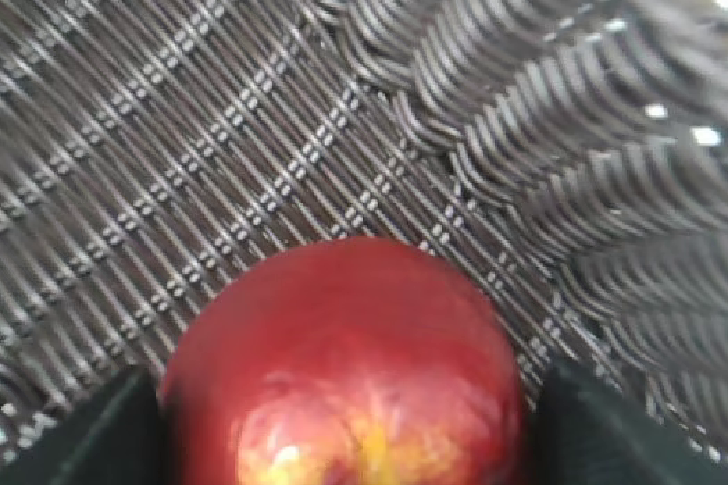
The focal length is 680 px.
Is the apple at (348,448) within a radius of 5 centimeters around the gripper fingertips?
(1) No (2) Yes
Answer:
(2)
